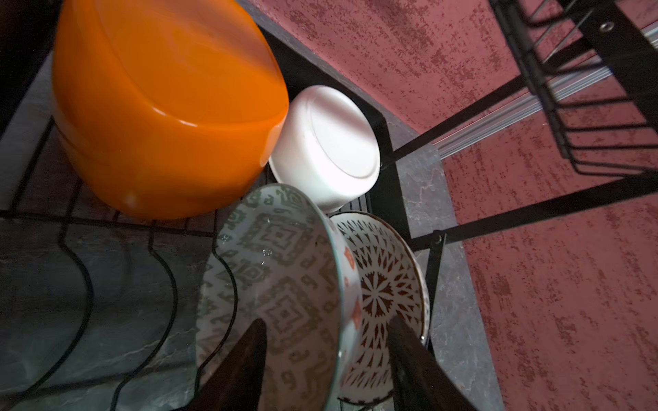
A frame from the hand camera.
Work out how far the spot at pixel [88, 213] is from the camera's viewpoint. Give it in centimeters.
13.9cm
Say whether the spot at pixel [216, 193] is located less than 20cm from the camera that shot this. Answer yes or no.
yes
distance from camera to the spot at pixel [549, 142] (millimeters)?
475mm
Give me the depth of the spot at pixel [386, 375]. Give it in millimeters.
168mm
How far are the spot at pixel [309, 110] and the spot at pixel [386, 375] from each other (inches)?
7.7in
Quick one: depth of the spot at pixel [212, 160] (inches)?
4.2in
